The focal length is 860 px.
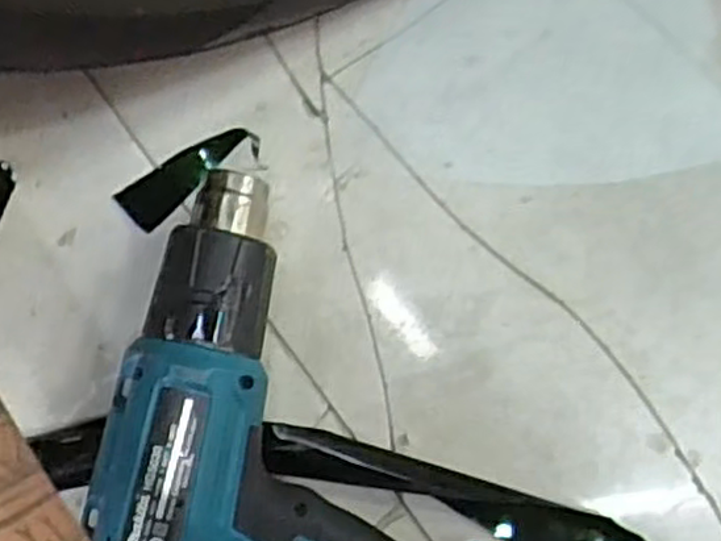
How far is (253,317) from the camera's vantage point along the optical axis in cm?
42.4

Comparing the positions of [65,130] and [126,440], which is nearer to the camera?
[126,440]

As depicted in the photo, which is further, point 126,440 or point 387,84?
point 387,84

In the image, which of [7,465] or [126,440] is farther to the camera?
[126,440]

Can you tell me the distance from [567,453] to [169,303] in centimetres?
22.2

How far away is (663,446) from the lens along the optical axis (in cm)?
45.2

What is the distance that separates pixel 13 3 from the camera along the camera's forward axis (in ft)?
1.002

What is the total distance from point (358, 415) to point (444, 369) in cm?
5.3

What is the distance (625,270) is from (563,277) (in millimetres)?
33

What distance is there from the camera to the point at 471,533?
1.473 feet

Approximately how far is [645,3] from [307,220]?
0.223 meters

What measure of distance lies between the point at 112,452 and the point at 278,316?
11.6cm

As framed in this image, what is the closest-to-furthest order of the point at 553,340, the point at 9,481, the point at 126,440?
1. the point at 9,481
2. the point at 126,440
3. the point at 553,340

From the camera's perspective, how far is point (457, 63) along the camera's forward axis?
0.490 metres

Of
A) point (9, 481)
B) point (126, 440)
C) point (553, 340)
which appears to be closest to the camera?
point (9, 481)

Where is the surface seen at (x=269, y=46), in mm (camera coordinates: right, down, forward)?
(-51, -124, 498)

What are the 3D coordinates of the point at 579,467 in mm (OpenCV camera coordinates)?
(117, 106, 451)

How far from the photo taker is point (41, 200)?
49.3cm

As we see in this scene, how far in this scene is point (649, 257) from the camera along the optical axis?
46.9 cm

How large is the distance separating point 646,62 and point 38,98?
1.115 ft

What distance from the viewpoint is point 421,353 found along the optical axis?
0.466 metres

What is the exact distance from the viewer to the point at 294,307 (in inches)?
18.66

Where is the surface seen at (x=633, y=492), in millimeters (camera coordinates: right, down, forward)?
(145, 118, 446)
